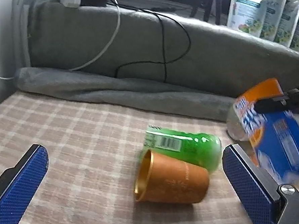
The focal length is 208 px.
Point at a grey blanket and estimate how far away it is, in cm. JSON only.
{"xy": [140, 91], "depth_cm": 44.6}
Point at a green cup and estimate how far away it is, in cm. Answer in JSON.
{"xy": [184, 145], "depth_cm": 27.7}
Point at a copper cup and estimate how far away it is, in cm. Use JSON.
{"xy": [172, 182], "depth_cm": 21.6}
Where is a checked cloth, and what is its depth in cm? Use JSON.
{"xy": [72, 131], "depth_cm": 34.4}
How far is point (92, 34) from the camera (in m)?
0.428
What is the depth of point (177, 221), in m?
0.215
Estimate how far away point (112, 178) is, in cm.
26.8
